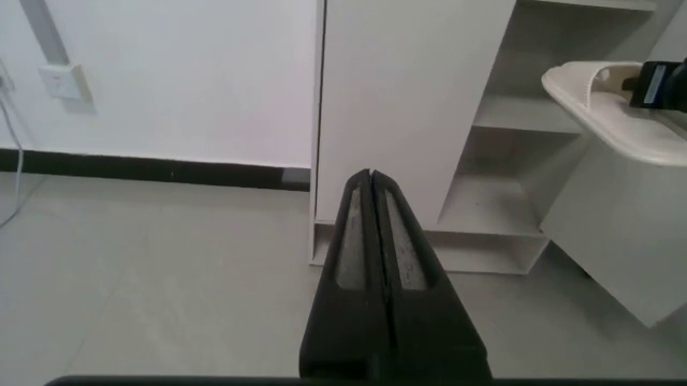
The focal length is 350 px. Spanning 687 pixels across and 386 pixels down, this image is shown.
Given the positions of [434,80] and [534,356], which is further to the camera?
[534,356]

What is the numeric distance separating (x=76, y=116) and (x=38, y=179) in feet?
0.638

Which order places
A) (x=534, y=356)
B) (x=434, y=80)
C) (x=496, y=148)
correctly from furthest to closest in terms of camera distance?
(x=496, y=148) → (x=534, y=356) → (x=434, y=80)

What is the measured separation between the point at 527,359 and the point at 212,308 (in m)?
0.537

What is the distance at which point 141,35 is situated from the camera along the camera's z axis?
0.624 metres

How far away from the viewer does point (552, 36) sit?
615 millimetres

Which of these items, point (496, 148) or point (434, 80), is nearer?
point (434, 80)

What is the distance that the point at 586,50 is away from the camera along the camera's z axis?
1.806 ft

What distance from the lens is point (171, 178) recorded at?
0.792 m

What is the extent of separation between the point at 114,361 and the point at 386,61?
573 millimetres

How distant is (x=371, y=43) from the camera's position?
1.349ft

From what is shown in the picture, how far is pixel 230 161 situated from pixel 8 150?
1.568ft

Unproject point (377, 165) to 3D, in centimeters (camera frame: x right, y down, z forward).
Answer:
(5.2, -4.6, 52.4)

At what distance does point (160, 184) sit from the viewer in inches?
30.94

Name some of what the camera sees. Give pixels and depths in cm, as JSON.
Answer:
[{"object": "white slippers", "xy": [612, 102], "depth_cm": 32.3}]

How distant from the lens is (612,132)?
0.941 feet

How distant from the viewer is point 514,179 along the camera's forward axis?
723 mm

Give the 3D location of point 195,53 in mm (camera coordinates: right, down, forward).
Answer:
(-272, -266, 644)
